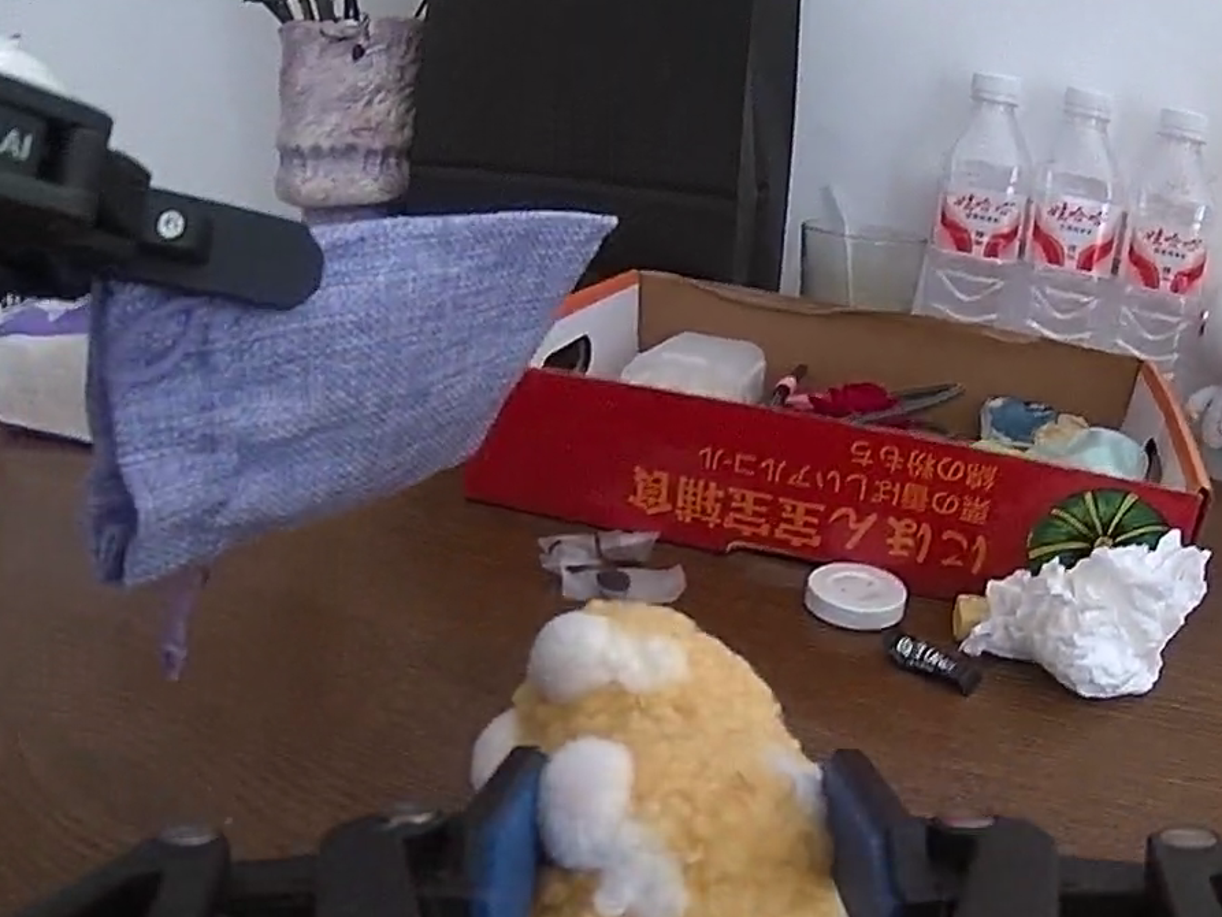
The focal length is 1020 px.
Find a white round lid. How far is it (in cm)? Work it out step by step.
Location: (855, 597)
Endpoints: (806, 591), (906, 602)
Apparent size = √((906 − 806)² + (602 − 591)²) = 101 px
True size ≈ 4.0 cm
Depth = focal length × true size / apparent size = 1020 × 4.0 / 101 = 40.4 cm
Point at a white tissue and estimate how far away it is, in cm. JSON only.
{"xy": [1098, 622], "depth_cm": 34.3}
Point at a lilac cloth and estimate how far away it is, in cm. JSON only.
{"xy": [240, 424], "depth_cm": 18.8}
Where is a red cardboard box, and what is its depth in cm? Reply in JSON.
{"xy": [589, 449], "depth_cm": 44.3}
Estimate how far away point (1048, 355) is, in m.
0.58
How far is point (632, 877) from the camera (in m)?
0.12
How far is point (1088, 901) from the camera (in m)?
0.09
